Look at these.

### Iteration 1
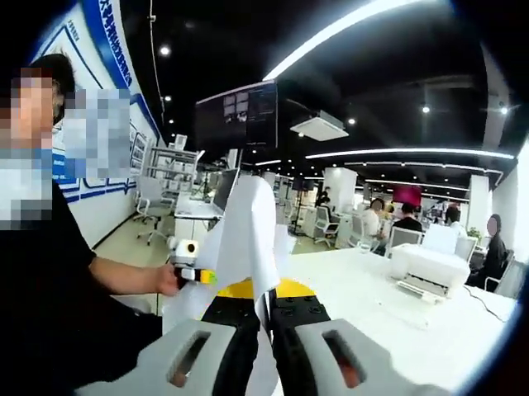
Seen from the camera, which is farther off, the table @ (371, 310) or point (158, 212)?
That's point (158, 212).
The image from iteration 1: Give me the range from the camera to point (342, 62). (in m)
Around 1.58 m.

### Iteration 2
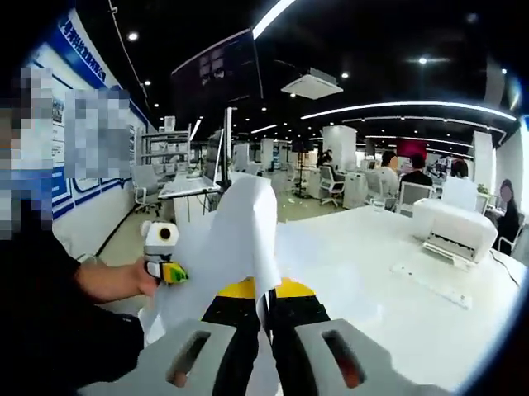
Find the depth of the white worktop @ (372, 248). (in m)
Approximately 0.47 m.
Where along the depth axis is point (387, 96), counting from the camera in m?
It's 2.63 m away.
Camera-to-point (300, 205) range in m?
Its depth is about 3.72 m.
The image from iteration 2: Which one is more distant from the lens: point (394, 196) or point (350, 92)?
That would be point (350, 92).

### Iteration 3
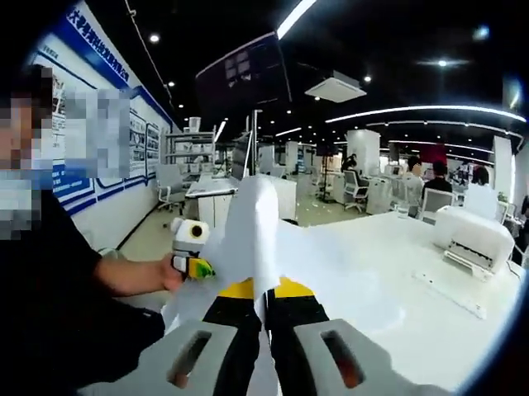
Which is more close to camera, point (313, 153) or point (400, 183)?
Point (400, 183) is nearer the lens.
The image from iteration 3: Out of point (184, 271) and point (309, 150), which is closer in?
That would be point (184, 271).
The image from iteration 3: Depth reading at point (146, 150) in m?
Maybe 2.73 m.
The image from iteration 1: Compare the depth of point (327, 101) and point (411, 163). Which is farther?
Point (411, 163), it's more distant.
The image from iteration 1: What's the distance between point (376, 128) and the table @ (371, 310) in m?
Around 3.74 m, point to point.
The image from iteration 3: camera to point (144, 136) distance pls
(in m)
That's 2.57 m.
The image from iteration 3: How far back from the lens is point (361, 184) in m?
I'd say 3.22 m.
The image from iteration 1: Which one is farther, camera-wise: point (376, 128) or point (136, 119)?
Point (376, 128), I'd say.
